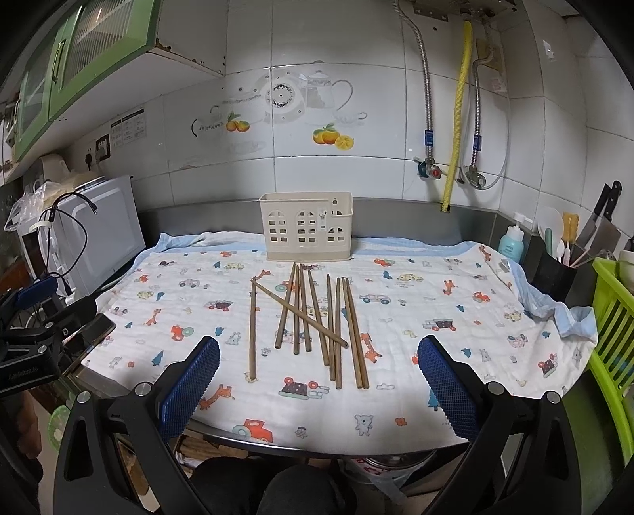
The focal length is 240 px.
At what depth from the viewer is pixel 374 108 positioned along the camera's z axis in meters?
0.481

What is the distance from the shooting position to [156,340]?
0.320 metres

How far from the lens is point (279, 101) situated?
0.486 m

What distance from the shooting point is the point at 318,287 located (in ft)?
1.472

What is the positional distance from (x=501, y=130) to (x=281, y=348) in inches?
30.00

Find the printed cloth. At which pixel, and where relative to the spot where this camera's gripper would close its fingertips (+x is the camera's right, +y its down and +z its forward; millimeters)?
(436, 301), offset (216, 21, 272)

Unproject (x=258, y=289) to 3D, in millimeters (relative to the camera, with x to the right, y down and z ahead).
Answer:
(-108, 37, 449)

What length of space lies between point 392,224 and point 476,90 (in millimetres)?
446

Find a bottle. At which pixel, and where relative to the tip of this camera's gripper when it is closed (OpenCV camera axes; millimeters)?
(511, 242), offset (460, -101, 307)

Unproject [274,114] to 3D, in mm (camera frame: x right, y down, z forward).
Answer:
(-103, -380, 503)

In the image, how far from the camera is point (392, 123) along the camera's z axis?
19.50 inches

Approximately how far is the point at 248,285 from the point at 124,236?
42.7cm

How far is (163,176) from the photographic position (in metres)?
0.585

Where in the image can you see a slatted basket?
(610, 317)

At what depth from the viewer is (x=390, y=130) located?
50.7cm

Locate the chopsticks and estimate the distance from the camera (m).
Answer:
[313, 317], 0.380 m

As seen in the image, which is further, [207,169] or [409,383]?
[207,169]

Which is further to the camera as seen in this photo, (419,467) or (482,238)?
(482,238)

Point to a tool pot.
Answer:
(555, 273)

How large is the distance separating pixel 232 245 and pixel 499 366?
630mm

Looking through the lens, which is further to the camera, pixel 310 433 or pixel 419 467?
pixel 419 467

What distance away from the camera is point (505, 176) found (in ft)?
1.666

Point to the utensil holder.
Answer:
(306, 227)
